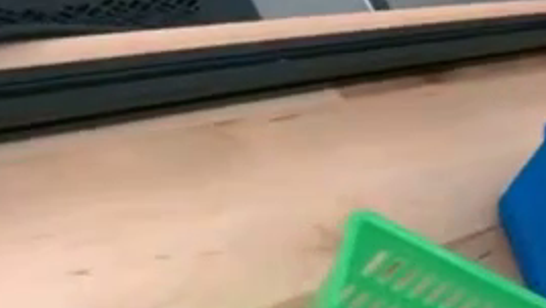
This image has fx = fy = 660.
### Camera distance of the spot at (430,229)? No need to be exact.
Around 0.32 meters

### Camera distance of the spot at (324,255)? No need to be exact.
Around 0.29 meters

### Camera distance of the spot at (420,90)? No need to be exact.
Around 0.37 meters

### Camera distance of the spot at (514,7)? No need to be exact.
Around 0.44 meters

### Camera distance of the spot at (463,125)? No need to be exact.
Around 0.37 meters

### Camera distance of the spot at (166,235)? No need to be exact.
Around 0.26 meters

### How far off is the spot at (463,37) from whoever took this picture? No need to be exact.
Around 0.39 meters

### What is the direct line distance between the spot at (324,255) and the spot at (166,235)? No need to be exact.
Around 0.07 meters

